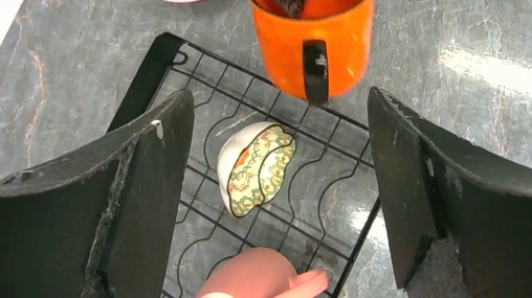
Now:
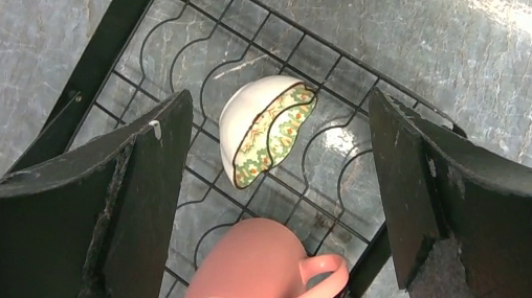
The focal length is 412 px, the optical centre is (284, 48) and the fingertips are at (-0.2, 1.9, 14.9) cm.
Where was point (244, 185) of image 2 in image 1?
[240, 215]
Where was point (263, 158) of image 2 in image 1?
[257, 195]
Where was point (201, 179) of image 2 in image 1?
[208, 219]
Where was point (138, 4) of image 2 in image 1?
[153, 81]
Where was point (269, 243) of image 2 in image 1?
[262, 260]
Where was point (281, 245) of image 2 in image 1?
[273, 263]
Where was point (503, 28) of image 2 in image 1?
[434, 70]
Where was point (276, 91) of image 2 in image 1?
[259, 130]
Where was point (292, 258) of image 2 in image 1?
[282, 273]
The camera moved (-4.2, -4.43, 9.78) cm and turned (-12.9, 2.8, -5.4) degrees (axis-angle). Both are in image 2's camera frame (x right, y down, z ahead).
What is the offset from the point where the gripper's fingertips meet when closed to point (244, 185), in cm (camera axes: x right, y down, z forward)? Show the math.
Match in image 1: (240, 215)
Lens distortion: small
Corrected for the turn = (240, 215) rotated by (12.9, -2.8, 5.4) degrees = (212, 110)
Disparity in y = 110 − 185 = -75 px
Pixels from centre = 110 − 48 = 62 px
Depth = (focal length × move down − pixels from centre × move ahead) / disparity = (412 × (-4.43) − 62 × 9.78) / (-75) = (-1825.16 − 606.36) / (-75) = -2431.52 / (-75) = 32.4 cm
Right of the camera = (x − centre x) × depth / focal length = (244 − 284) × 32.4 / 412 = -3.1 cm
Down from the camera = (y − centre y) × depth / focal length = (185 − 48) × 32.4 / 412 = 10.8 cm
From the fingertips = (right, down, depth) − fingertips = (-3.1, 10.8, 32.4) − (-0.2, 1.9, 14.9) = (-2.9, 8.9, 17.5) cm
Between the fingers? no
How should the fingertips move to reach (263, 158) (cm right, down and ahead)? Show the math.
Match in image 1: (257, 195)
Lens distortion: small
Corrected for the turn = (257, 195) rotated by (12.9, -2.8, 5.4) degrees = (230, 93)
Disparity in y = 93 − 158 = -65 px
Pixels from centre = 93 − 48 = 45 px
Depth = (focal length × move down − pixels from centre × move ahead) / disparity = (412 × (-4.43) − 45 × 9.78) / (-65) = (-1825.16 − 440.1) / (-65) = -2265.26 / (-65) = 34.9 cm
Right of the camera = (x − centre x) × depth / focal length = (263 − 284) × 34.9 / 412 = -1.8 cm
Down from the camera = (y − centre y) × depth / focal length = (158 − 48) × 34.9 / 412 = 9.3 cm
From the fingertips = (right, down, depth) − fingertips = (-1.8, 9.3, 34.9) − (-0.2, 1.9, 14.9) = (-1.6, 7.4, 20.0) cm
Between the fingers? no
